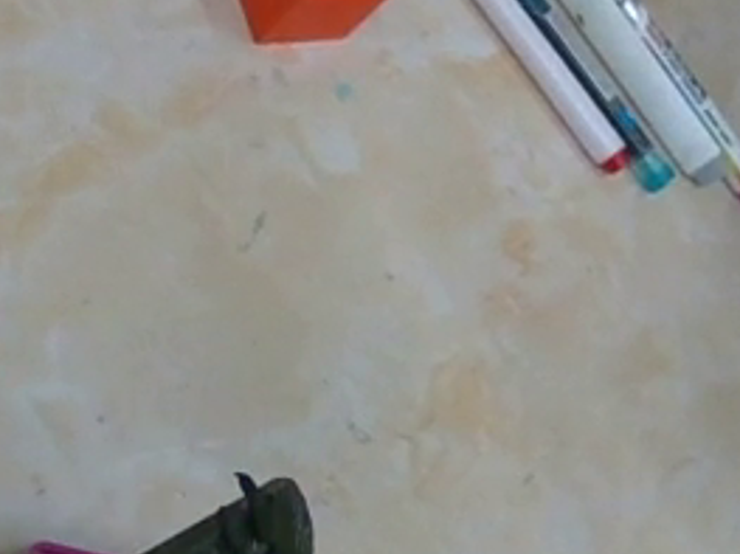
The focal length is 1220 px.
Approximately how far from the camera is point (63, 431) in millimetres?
260

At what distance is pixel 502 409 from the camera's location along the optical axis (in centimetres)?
30.8

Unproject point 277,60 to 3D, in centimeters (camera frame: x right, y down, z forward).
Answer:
(-2.0, -5.2, 31.1)

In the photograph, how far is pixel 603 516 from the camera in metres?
0.31

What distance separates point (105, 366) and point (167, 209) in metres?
0.04

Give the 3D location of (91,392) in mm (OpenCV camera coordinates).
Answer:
(-54, 24, 265)

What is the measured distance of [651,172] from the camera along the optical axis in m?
0.35

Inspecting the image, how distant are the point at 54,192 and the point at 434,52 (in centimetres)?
10.9

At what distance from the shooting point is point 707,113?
0.36m

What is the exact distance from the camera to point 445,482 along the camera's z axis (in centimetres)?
29.4

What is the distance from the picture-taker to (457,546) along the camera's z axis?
29.0cm

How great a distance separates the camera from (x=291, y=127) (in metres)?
0.31

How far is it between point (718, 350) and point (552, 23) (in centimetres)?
10.6

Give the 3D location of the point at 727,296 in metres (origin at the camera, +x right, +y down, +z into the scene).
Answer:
(0.108, 0.006, 0.359)

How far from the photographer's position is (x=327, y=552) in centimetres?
27.6

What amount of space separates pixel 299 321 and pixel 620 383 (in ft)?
0.30
